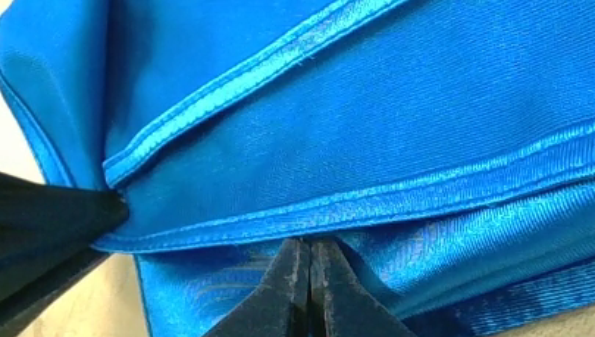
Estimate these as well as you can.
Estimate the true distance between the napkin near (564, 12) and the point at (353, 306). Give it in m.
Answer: 0.066 m
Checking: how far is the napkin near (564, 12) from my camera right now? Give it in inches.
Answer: 4.5 in
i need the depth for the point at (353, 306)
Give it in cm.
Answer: 9.8 cm
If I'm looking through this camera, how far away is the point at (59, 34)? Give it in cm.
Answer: 18.8 cm
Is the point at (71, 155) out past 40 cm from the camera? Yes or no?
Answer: no
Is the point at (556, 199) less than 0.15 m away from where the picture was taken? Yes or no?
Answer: yes
